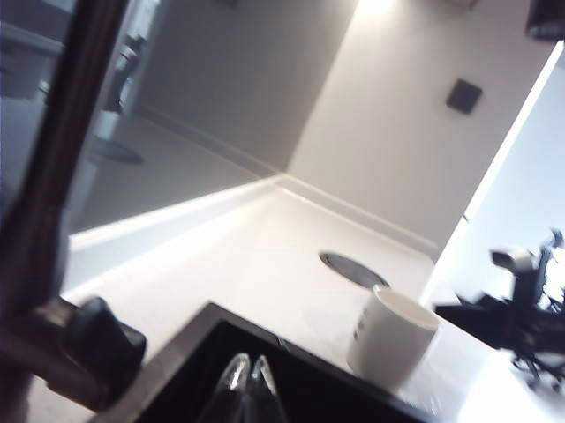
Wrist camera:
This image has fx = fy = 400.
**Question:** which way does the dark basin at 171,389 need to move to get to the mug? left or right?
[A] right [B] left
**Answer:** A

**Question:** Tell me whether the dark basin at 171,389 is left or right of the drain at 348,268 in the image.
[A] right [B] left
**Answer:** B

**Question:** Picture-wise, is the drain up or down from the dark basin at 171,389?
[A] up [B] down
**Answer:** A

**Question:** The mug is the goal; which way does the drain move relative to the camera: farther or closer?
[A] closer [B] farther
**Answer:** A

